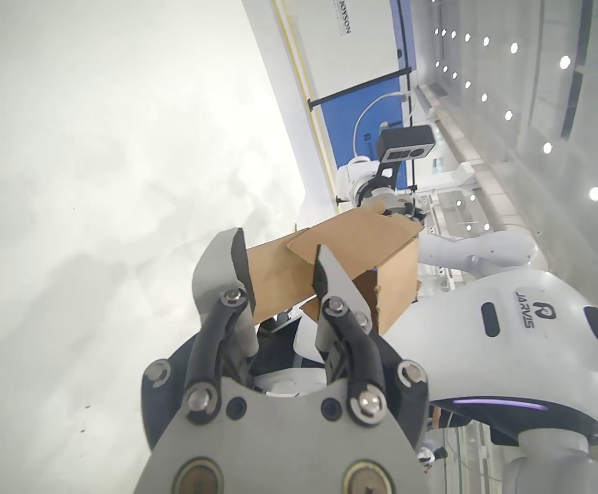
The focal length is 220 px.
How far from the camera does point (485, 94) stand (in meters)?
4.676

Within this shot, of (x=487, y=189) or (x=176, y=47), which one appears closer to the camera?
(x=176, y=47)

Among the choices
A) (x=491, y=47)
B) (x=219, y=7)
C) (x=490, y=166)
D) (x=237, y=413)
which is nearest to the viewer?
(x=237, y=413)

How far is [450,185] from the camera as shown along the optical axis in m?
5.409

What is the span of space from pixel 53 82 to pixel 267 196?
1.406 feet

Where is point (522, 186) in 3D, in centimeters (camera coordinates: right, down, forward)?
(504.5, -138.2, 439.7)

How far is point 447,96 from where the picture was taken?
5.608 meters

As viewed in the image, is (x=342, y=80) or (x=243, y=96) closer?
(x=243, y=96)

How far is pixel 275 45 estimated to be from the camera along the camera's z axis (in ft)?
6.747

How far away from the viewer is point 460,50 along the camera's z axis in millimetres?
4910

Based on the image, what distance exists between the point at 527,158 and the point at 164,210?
665.6cm

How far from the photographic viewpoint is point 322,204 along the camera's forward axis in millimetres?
2985

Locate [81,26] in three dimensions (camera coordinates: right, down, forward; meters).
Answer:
(-0.226, -0.249, 0.211)

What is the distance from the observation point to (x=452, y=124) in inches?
219.21

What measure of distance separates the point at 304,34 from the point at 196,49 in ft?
9.155

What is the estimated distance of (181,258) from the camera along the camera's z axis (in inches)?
13.10

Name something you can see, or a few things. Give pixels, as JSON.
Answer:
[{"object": "carton", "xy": [359, 244]}]

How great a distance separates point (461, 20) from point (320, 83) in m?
5.343
